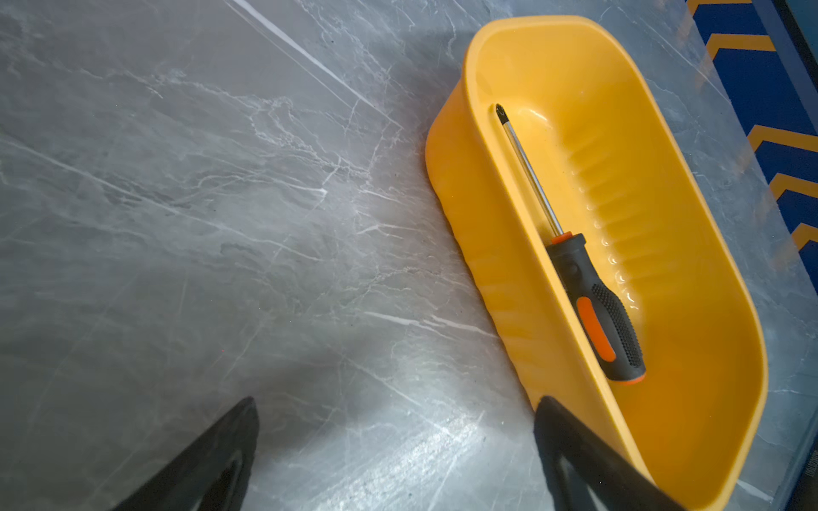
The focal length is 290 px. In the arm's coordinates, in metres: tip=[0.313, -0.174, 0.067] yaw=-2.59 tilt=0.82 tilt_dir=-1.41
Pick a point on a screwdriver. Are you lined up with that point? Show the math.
Screwdriver: at (597, 305)
Where the gripper would land if lowered straight down: (355, 389)
Gap right in the picture ≈ 0.153 m
Gap up in the picture ≈ 0.042 m
Picture right, in the arm's axes = (cos(yaw), sin(yaw)) = (cos(-2.59), sin(-2.59)) = (-0.852, -0.524)
Picture up, in the arm's axes = (-sin(yaw), cos(yaw)) = (0.524, -0.852)
Move = gap right × picture right + gap up × picture up = 0.153 × (-0.852, -0.524) + 0.042 × (0.524, -0.852) = (-0.108, -0.116) m
Target = tip + move = (0.313, -0.174) + (-0.108, -0.116) = (0.205, -0.290) m
Distance to move = √((-0.108)² + (-0.116)²) = 0.158 m
Lined up (within 0.02 m)? 0.158 ≥ 0.02, so no
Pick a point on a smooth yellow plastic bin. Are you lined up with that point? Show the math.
Smooth yellow plastic bin: at (549, 66)
Where the gripper would land if lowered straight down: (355, 389)
Gap right in the picture ≈ 0.118 m
Gap up in the picture ≈ 0.194 m
Picture right, in the arm's axes = (cos(yaw), sin(yaw)) = (cos(-2.59), sin(-2.59)) = (-0.852, -0.524)
Picture up, in the arm's axes = (-sin(yaw), cos(yaw)) = (0.524, -0.852)
Move = gap right × picture right + gap up × picture up = 0.118 × (-0.852, -0.524) + 0.194 × (0.524, -0.852) = (0.001, -0.227) m
Target = tip + move = (0.313, -0.174) + (0.001, -0.227) = (0.314, -0.401) m
Distance to move = √(0.001² + (-0.227)²) = 0.227 m
Lined up (within 0.02 m)? 0.227 ≥ 0.02, so no
